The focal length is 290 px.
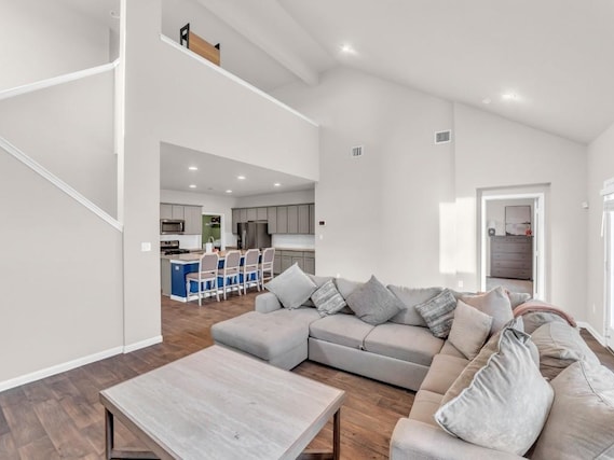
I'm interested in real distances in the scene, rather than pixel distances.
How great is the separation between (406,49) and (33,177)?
4802 mm

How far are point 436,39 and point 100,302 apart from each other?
16.4 ft

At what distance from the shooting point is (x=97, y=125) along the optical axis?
407 cm

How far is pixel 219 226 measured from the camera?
31.6 feet

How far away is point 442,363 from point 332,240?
480 cm

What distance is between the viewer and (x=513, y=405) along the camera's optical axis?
1202mm

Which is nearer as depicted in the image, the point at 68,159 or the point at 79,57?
the point at 68,159

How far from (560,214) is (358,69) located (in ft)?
15.3

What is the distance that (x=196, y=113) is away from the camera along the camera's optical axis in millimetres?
4133

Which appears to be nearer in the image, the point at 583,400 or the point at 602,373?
the point at 583,400

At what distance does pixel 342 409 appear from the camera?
239cm

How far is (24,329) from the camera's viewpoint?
2.59 m

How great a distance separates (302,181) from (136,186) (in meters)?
4.13

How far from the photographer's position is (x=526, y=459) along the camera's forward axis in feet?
3.79

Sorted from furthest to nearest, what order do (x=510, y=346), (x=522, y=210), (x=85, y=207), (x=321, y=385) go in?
(x=522, y=210) > (x=85, y=207) > (x=321, y=385) > (x=510, y=346)

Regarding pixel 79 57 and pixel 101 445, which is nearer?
pixel 101 445

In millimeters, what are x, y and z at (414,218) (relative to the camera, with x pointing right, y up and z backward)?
(2160, 244, -5937)

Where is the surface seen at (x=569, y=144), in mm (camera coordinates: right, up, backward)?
(3917, 1282, -4532)

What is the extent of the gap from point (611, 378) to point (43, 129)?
5.67 metres

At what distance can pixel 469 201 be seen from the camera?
17.2ft

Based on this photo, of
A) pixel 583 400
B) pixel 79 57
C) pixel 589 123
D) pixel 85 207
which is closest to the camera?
pixel 583 400

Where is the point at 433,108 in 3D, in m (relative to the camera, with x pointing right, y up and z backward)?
(2.42, 2.36, -5.70)

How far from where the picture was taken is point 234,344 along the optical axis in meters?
2.92
